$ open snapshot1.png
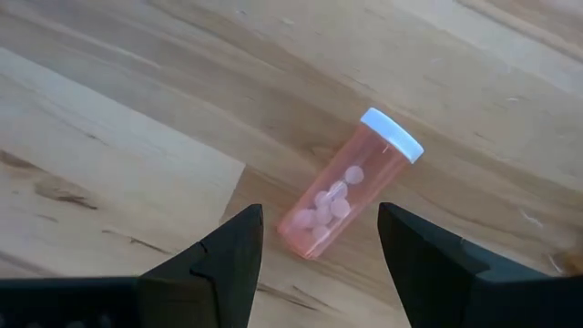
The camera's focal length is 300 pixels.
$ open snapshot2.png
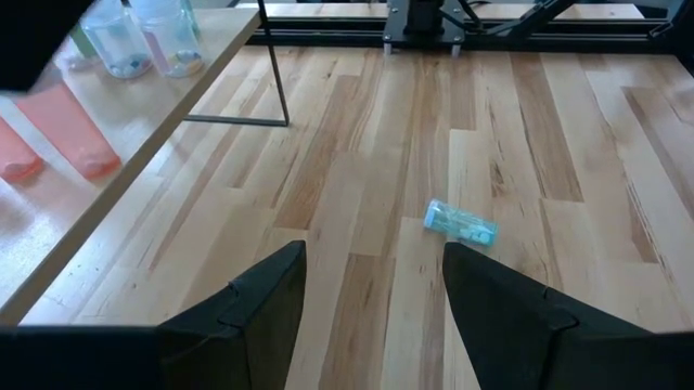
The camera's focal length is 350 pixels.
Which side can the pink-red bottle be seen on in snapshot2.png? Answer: left
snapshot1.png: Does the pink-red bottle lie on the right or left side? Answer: right
